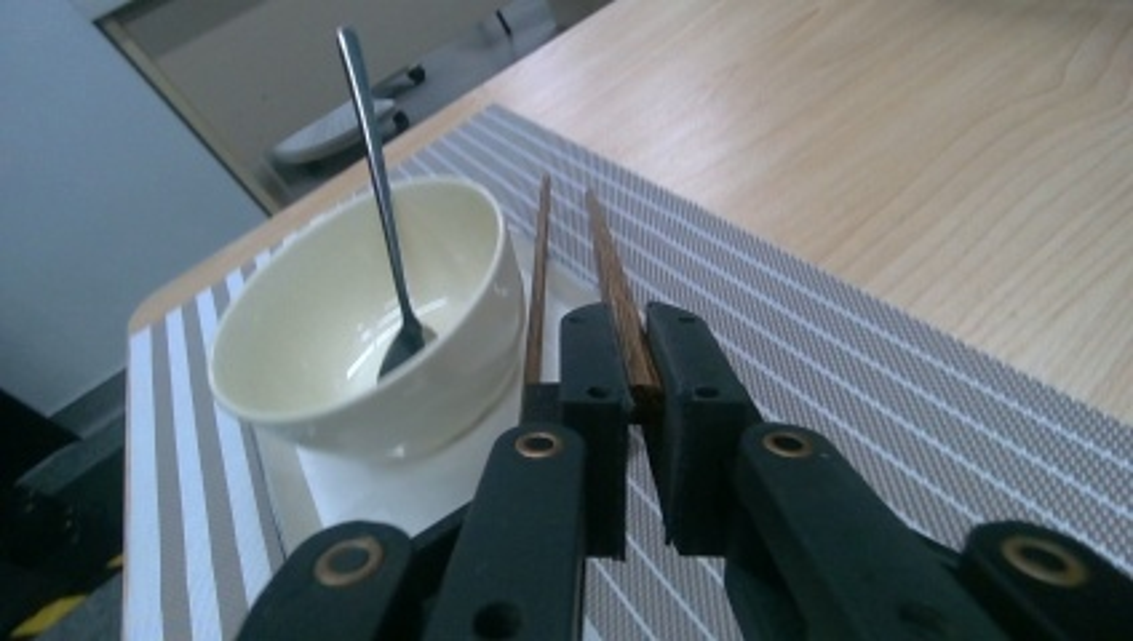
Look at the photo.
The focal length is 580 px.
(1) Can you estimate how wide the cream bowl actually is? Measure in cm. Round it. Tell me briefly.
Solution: Measured across, the cream bowl comes to 11 centimetres.
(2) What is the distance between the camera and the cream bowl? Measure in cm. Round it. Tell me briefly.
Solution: The cream bowl sits 25 centimetres from the camera.
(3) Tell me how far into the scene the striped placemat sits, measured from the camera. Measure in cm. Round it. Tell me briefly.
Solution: The striped placemat sits 17 centimetres from the camera.
